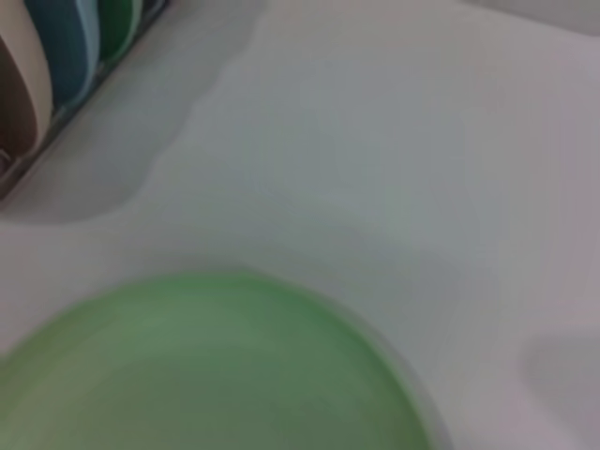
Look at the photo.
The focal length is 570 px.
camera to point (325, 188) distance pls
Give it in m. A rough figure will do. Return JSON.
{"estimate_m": 0.29}
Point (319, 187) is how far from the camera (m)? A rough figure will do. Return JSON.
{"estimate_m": 0.29}
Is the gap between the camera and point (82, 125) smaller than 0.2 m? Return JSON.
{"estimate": false}
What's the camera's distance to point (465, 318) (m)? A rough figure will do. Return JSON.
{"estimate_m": 0.26}
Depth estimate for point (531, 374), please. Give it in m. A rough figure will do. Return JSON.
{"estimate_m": 0.25}
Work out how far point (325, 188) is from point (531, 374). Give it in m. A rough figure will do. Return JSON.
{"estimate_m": 0.13}
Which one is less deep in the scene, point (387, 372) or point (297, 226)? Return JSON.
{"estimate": "point (387, 372)"}
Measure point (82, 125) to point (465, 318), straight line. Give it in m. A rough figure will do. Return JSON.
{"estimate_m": 0.22}
